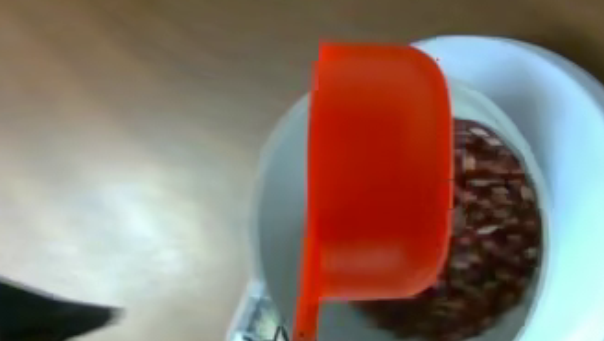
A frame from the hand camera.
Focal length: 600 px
### dist the scoop at 378,176 to the bowl at 275,201? Measure in centimetres. Just the number.
15

### dist the beans at 494,223 to pixel 459,310? Measure in centimetres. Just the number.
4

### dist pixel 214,111 to pixel 336,159? Measure in centimetres. Just the number.
28

### dist pixel 242,196 to pixel 406,340? Measure in centimetres. Just the number.
15

### dist pixel 380,0 to pixel 525,74? Measure in centimetres. Just the number.
11

### Depth estimate for the bowl at 275,201, please. Measure in centimetres. Just the number.
25

### What depth does the camera see the scoop at 378,176 at? Measure in centimetres. Just the number.
11

